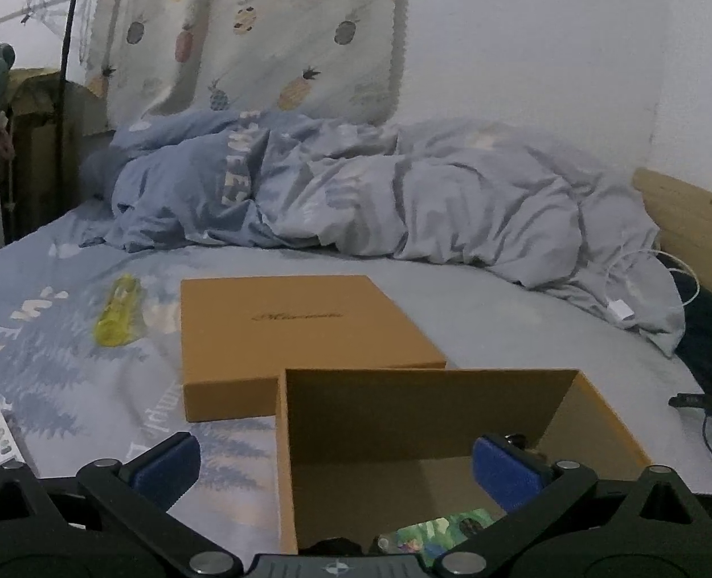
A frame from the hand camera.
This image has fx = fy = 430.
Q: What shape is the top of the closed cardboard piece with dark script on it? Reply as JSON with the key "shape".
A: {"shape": "rectangular"}
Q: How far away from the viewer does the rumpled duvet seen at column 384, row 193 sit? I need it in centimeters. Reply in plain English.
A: The rumpled duvet seen at column 384, row 193 has a depth from the camera of 89.6 centimeters.
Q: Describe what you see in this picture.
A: An open cardboard box with a few items inside stands in front of my gripper, with another cardboard piece, a yellow object and a crumpled blue-grey duvet on the bed behind it.
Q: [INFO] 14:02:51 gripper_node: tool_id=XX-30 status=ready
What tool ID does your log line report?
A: XX-30
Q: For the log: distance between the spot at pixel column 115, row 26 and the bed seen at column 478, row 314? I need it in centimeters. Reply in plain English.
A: In the real scene, the spot at pixel column 115, row 26 and the bed seen at column 478, row 314 are separated by 147.8 centimeters, point to point.
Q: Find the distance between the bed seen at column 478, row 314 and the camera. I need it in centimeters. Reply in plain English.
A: The z-distance from the camera to the bed seen at column 478, row 314 is 71.2 centimeters.
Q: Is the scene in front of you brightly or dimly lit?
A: The scene is rather dimly lit.
